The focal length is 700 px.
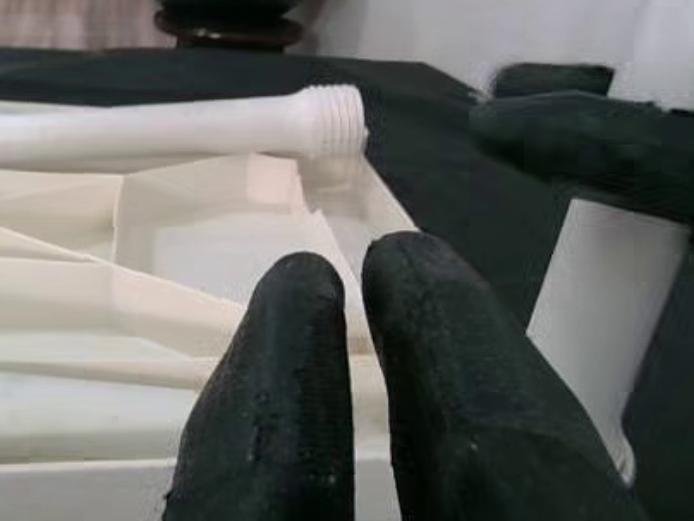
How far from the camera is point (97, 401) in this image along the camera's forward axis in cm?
21.6

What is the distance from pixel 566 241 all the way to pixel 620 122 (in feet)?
0.187

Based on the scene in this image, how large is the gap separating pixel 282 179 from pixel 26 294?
20.4cm

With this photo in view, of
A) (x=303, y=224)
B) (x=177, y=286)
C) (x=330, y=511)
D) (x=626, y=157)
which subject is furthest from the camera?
(x=303, y=224)

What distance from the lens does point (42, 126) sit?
42.2 cm

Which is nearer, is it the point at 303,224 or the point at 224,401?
the point at 224,401

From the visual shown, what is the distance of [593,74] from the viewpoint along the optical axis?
225 millimetres

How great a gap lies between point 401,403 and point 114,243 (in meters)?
0.309

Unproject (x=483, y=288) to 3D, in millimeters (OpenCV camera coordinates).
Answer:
(16, 3, 82)

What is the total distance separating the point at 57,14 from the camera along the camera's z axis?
1248mm

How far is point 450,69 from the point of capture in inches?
35.77

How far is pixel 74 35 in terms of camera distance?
127.5 cm

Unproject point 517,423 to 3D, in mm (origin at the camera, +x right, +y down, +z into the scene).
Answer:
(15, 14, 63)

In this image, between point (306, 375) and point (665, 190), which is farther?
point (665, 190)

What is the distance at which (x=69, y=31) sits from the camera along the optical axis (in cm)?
127.0

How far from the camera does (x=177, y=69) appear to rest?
74.5 cm

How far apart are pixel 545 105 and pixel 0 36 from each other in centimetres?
131.5

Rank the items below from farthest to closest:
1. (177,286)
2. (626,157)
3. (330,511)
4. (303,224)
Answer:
(303,224) > (177,286) > (626,157) > (330,511)

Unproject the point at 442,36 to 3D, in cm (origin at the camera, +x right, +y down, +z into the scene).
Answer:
(12.8, -29.8, 91.9)

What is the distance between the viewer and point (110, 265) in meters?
0.295

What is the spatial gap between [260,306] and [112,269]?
22.8 cm

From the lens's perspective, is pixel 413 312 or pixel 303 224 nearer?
pixel 413 312

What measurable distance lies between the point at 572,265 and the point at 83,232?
0.264 metres
